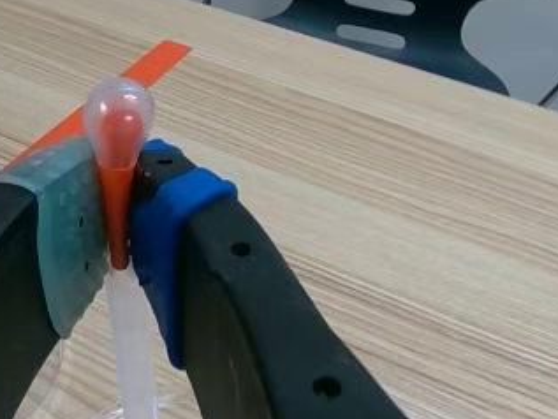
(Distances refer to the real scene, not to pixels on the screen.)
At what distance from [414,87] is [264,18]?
0.725 metres

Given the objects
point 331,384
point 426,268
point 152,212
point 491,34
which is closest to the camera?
point 331,384

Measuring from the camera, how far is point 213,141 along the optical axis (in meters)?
0.348

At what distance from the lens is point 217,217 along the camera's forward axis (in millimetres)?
95

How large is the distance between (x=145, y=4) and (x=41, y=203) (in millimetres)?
389

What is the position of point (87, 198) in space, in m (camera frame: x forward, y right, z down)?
(0.109, -0.031, -0.002)

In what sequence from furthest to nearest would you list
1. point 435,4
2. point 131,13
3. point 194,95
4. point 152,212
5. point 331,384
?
point 435,4
point 131,13
point 194,95
point 152,212
point 331,384

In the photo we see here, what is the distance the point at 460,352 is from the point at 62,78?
243 millimetres

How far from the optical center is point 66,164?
0.339ft

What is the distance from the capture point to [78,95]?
0.357 meters

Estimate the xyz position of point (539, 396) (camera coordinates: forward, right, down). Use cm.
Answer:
(26.6, 9.2, 6.6)

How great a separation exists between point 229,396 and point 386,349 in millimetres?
195

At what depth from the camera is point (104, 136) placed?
0.110 meters

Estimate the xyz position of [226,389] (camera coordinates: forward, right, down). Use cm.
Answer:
(8.1, -0.6, 2.1)

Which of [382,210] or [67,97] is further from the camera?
[67,97]

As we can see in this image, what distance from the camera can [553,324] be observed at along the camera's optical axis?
296 millimetres

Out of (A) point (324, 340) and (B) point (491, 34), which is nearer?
(A) point (324, 340)

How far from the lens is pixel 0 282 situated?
0.085 m

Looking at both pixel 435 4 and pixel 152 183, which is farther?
pixel 435 4

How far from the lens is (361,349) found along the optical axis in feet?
0.871

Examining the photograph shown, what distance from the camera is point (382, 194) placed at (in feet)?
1.113

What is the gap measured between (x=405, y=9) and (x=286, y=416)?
1.023m

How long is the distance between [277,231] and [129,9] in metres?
0.220
